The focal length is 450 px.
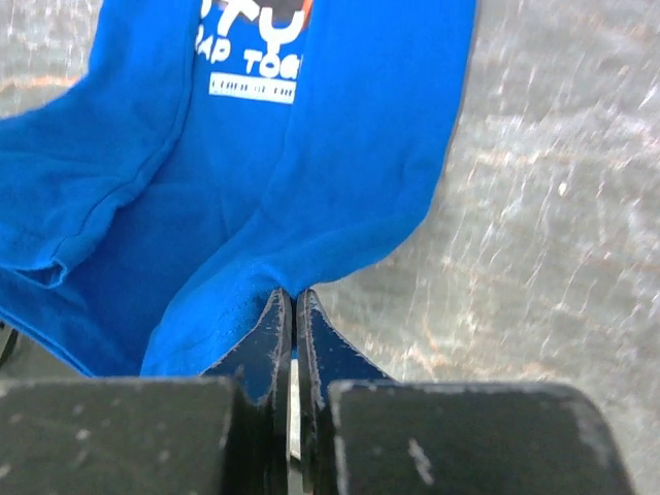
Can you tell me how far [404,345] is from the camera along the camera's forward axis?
0.282m

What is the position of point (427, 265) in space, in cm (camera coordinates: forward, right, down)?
(28.1, 6.0, 1.1)

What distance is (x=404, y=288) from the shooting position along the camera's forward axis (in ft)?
0.929

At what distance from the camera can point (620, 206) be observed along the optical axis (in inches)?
10.35

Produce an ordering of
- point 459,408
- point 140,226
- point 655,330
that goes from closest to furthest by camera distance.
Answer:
point 459,408 → point 655,330 → point 140,226

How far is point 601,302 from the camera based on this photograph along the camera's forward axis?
0.263m

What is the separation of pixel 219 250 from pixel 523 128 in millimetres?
203

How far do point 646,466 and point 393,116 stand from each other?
0.246 m

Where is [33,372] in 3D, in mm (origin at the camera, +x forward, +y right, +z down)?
(330, -231, 98)

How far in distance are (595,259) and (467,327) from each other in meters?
0.081

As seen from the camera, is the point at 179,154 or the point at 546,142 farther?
the point at 179,154

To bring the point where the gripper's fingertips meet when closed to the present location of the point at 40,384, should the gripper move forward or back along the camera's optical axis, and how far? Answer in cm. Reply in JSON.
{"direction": "back", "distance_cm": 11.6}

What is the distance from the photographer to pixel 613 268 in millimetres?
263

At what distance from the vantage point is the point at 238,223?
0.970ft

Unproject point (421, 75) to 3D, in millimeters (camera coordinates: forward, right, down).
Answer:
(281, 56, -107)

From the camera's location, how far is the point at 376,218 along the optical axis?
0.890 feet

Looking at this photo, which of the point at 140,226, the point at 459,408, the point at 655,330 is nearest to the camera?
the point at 459,408

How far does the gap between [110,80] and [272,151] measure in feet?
0.434

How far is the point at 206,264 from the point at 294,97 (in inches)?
4.95

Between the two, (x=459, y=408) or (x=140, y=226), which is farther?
(x=140, y=226)

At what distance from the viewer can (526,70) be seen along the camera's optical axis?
0.275m

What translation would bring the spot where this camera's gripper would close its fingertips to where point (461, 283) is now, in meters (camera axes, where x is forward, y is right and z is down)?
(0.128, 0.091, 0.004)

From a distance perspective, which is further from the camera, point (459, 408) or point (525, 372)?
point (525, 372)

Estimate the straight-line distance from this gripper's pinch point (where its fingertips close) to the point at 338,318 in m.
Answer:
0.145

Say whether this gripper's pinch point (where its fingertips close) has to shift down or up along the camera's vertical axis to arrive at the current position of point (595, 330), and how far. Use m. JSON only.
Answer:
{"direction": "down", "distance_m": 0.030}

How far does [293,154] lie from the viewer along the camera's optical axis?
28.9cm

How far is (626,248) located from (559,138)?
0.073 meters
